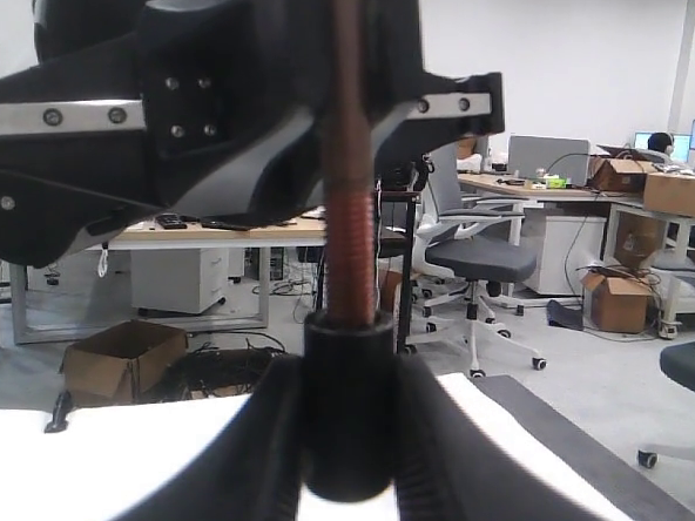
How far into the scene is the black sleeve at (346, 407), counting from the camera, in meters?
approx. 0.105m
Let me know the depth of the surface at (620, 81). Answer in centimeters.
approx. 480.3cm
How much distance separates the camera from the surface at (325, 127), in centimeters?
approx. 10.0cm
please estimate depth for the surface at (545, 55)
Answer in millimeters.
approx. 4731mm
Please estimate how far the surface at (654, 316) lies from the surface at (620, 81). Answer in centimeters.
approx. 243.4cm
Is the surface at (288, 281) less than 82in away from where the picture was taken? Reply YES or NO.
NO
